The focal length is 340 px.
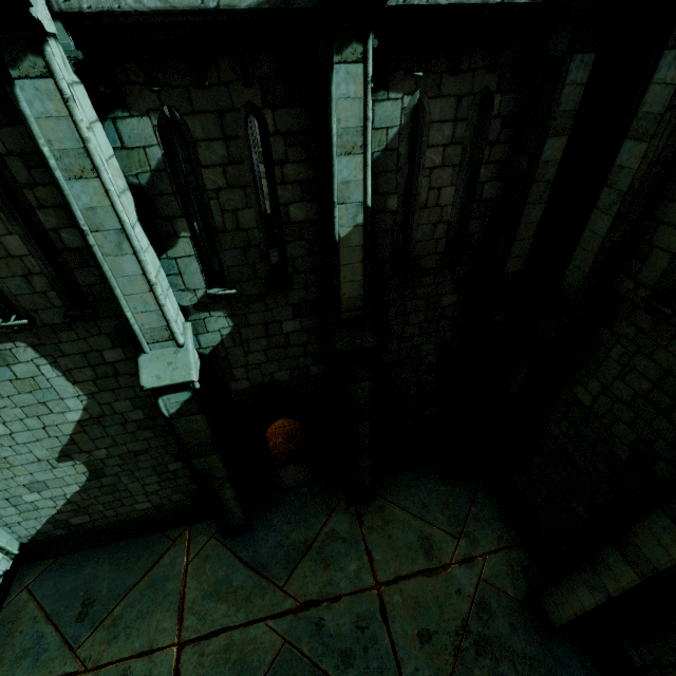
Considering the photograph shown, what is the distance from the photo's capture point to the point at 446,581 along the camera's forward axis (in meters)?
7.61

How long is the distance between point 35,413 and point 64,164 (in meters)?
4.84

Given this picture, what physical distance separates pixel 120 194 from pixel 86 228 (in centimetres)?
61

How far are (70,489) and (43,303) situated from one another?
4.76 m

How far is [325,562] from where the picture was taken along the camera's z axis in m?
7.98

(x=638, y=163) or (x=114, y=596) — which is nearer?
(x=638, y=163)

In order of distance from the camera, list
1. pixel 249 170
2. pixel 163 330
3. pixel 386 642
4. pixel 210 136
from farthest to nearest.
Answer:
pixel 386 642
pixel 163 330
pixel 249 170
pixel 210 136

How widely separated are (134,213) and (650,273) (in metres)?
7.40

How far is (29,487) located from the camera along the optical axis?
718 cm

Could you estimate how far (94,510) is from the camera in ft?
26.4

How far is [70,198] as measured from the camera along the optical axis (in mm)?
3977

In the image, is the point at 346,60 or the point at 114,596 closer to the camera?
the point at 346,60

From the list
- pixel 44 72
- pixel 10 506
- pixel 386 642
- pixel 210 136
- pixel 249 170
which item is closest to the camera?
pixel 44 72

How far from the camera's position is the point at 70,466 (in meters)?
7.12

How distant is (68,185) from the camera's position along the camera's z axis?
3.92 m

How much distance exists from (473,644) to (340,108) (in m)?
9.71

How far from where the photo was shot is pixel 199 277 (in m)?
5.44

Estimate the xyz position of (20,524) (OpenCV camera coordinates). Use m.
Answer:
(-7.29, 4.28, 7.77)

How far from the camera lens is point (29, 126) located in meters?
3.50

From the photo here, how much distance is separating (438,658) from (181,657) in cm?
514

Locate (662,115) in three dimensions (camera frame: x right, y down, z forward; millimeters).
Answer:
(3968, -2716, 4129)

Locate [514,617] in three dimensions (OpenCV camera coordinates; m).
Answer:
(3.71, 5.86, 7.09)

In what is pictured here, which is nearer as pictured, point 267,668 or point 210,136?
point 210,136
